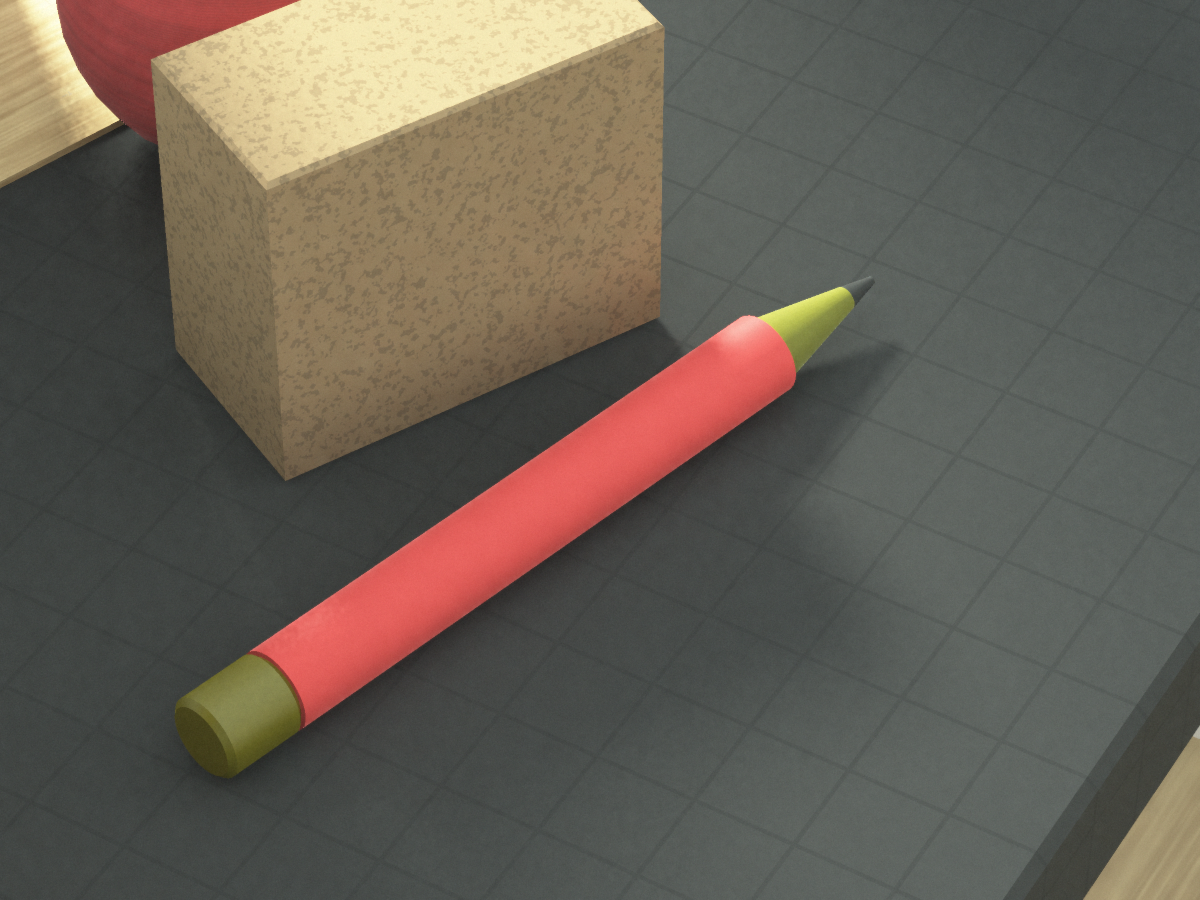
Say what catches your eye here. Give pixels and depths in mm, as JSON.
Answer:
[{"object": "box", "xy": [405, 205], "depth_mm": 704}]

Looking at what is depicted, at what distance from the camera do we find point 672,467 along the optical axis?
28.52 inches

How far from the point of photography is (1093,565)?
28.22 inches

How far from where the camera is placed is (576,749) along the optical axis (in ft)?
2.262

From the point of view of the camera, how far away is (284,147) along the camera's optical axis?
2.266ft

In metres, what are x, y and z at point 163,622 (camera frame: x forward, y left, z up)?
(0.708, 0.067, -0.027)

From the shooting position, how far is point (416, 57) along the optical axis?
70.6 cm

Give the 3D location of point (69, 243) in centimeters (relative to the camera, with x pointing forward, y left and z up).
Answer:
(76.9, 8.9, 3.5)

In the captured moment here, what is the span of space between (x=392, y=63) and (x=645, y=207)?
54 mm

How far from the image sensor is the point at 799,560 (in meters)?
0.717

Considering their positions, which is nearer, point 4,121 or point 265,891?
point 265,891

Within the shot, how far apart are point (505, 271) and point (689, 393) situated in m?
0.035

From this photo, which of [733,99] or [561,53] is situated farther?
[733,99]

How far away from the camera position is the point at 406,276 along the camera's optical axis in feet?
2.345

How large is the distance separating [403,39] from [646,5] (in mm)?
113

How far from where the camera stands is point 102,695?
2.287 feet

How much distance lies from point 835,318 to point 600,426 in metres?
0.049

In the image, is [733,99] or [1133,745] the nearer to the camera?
[1133,745]
